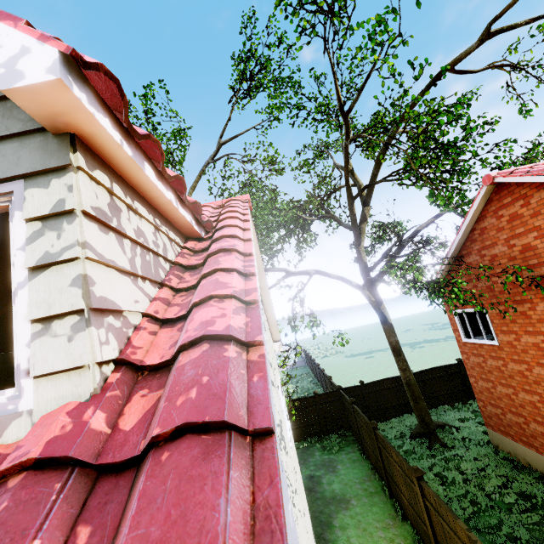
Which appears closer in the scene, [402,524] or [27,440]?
[27,440]

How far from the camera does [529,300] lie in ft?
27.5

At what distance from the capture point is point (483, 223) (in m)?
9.51

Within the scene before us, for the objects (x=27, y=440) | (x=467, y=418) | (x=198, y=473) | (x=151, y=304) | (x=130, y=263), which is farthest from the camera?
(x=467, y=418)

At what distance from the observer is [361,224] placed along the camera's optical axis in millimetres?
13812

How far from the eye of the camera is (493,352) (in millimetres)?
10352

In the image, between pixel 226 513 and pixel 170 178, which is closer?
pixel 226 513

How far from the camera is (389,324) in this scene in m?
13.6

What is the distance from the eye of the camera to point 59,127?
1.40 metres

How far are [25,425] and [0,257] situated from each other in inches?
111

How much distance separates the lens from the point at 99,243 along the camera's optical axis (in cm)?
145

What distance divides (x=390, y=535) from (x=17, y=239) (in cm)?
1186

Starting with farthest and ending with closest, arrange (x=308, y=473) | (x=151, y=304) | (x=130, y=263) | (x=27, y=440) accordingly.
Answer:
(x=308, y=473) > (x=151, y=304) > (x=130, y=263) > (x=27, y=440)

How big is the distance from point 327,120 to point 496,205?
23.1ft

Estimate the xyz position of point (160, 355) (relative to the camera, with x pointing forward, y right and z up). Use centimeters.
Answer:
(146, -60, -45)

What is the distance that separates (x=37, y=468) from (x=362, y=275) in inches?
555

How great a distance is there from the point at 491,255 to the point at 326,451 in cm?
1209

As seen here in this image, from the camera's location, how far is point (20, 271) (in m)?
1.30

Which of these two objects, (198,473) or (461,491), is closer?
(198,473)

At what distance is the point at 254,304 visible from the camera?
69.7 inches

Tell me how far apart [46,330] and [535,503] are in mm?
13385

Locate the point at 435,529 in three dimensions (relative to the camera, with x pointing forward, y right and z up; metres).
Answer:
(6.69, 4.03, -6.35)

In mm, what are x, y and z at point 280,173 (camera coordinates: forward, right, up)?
(20125, 597, 7264)
